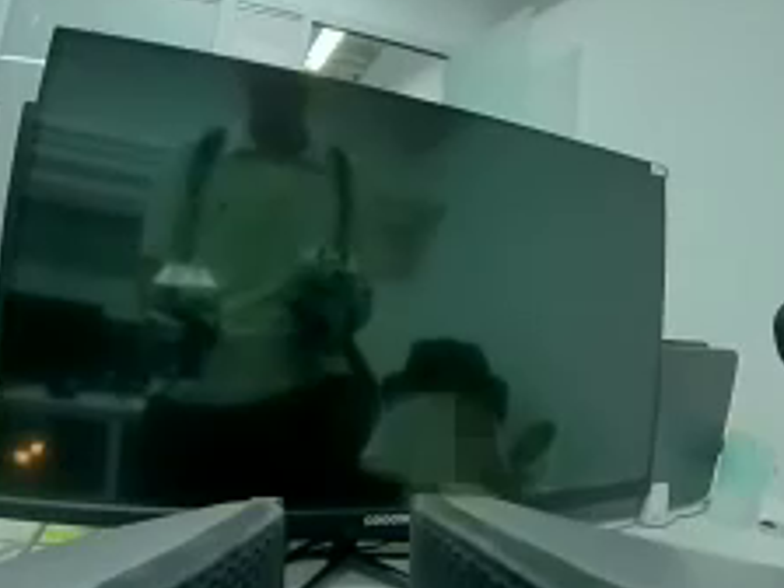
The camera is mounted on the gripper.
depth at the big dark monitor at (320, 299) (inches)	16
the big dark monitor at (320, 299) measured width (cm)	36
